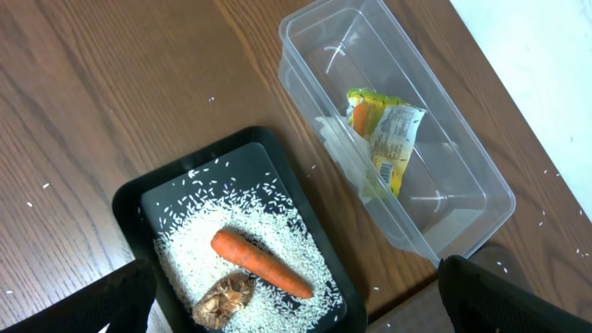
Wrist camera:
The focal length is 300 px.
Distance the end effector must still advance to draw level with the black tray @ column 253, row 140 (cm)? Approx. 28.5 centimeters.
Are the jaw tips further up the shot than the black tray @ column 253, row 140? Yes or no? No.
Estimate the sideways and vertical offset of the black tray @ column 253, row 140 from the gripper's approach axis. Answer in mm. 55 millimeters to the left and 64 millimeters down.
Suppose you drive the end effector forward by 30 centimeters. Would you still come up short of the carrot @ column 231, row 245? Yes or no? No.
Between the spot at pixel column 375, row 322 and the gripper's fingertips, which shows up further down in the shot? The spot at pixel column 375, row 322.
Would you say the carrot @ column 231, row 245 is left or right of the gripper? Left.
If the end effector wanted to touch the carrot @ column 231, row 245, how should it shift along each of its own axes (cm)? 7.3 centimeters to the left, 15.2 centimeters down and 18.9 centimeters forward.
